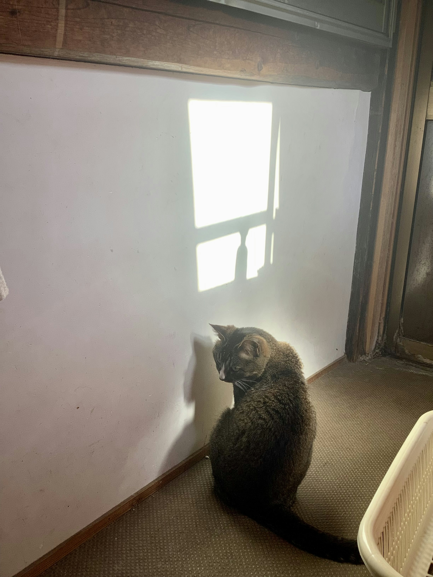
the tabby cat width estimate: 191 millimetres
